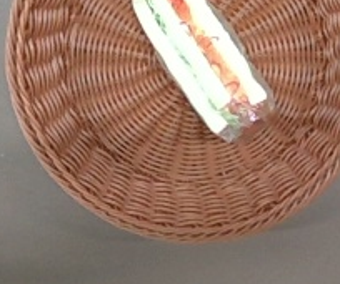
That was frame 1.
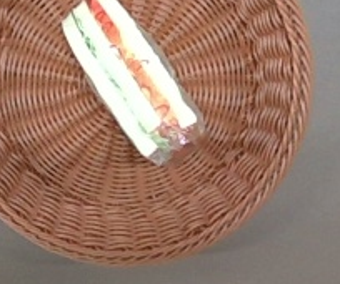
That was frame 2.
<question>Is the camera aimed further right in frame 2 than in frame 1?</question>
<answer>yes</answer>
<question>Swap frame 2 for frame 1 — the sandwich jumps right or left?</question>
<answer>right</answer>
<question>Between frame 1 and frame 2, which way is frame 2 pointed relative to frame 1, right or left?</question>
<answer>right</answer>
